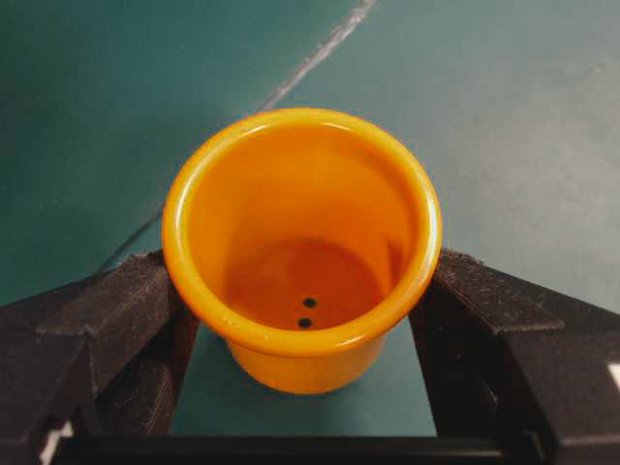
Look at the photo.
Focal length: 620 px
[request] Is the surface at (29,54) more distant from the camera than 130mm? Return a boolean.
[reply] true
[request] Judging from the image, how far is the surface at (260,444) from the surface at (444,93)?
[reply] 164mm
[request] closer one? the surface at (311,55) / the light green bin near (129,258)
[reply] I'd need a view that shows the light green bin, and this one doesn't.
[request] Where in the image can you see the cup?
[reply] (303,247)
